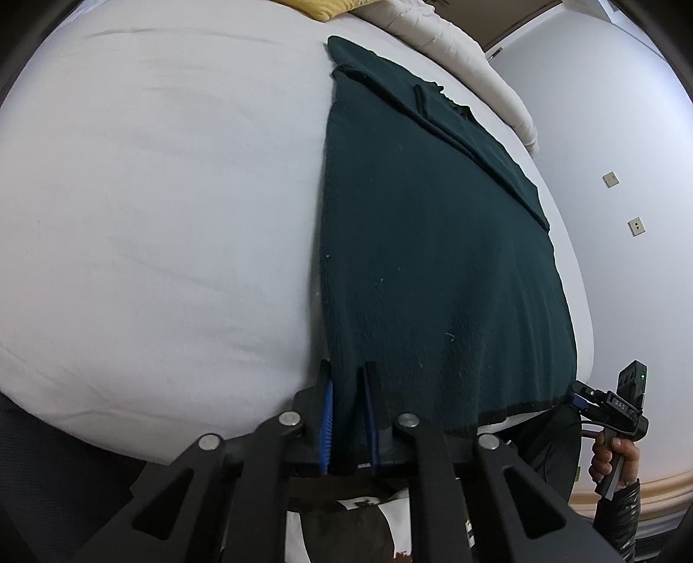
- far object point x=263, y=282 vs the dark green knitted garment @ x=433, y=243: the dark green knitted garment @ x=433, y=243
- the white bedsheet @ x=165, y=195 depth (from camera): 100 mm
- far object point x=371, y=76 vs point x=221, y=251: point x=371, y=76
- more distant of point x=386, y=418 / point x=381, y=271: point x=381, y=271
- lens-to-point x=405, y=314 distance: 150 mm
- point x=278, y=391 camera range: 105 mm
